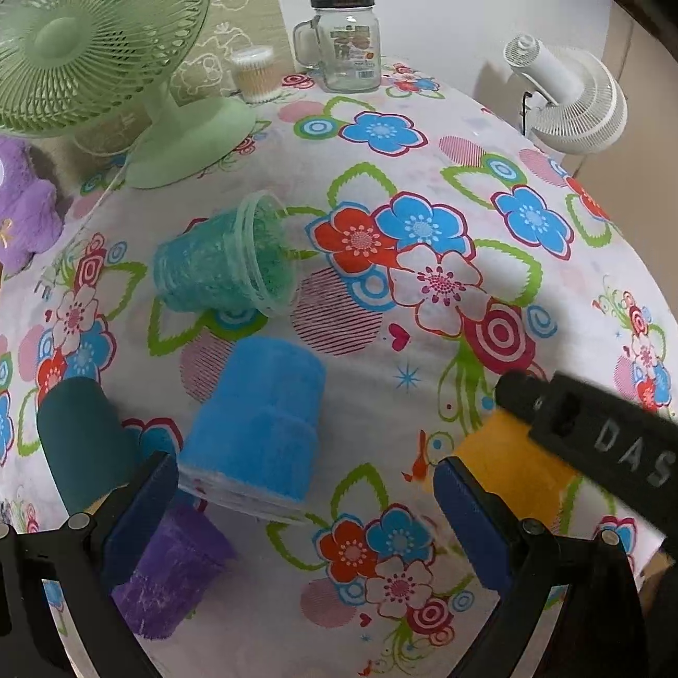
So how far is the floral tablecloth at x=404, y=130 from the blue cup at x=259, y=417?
31.7cm
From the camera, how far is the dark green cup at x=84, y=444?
15.8cm
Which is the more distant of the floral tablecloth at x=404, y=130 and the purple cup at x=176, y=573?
the floral tablecloth
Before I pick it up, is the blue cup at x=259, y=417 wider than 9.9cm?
no
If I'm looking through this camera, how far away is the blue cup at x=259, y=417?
13.7cm
